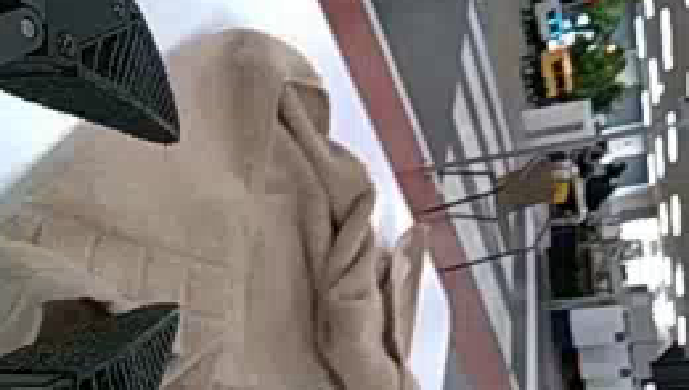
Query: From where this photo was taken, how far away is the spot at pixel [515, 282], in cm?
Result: 598.2 centimetres
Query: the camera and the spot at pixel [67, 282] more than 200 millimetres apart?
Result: yes
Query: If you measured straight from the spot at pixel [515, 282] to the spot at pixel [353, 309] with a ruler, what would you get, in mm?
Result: 5895 millimetres
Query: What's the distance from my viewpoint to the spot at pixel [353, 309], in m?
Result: 0.439 metres
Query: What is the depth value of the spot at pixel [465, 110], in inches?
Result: 203.5 inches
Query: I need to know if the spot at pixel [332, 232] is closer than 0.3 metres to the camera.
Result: no
